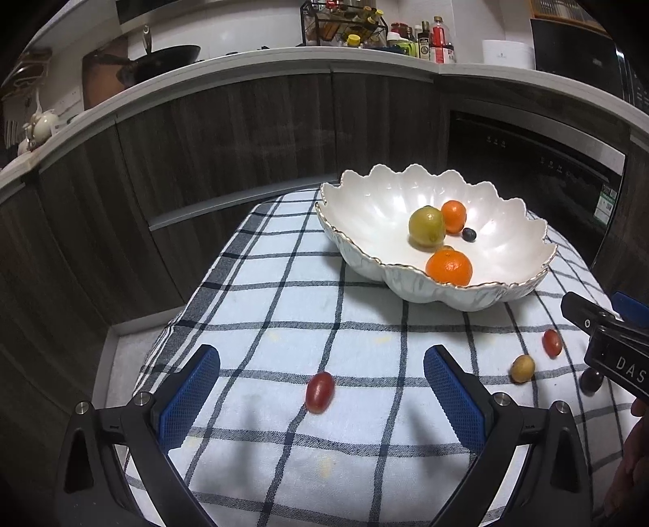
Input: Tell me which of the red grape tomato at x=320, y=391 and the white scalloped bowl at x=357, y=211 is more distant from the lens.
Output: white scalloped bowl
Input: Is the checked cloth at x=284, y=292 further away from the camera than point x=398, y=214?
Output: no
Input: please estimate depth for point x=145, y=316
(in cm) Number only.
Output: 77
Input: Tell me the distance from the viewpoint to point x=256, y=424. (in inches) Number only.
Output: 6
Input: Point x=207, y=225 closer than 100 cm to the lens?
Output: yes
